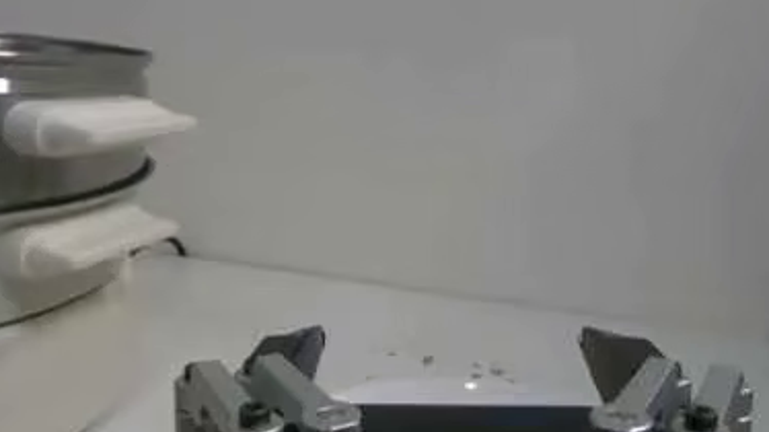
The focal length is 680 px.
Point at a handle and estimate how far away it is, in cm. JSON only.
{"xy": [60, 128], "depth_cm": 29.8}
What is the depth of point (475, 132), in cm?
65.3
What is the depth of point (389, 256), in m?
0.689
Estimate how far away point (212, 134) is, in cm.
69.3
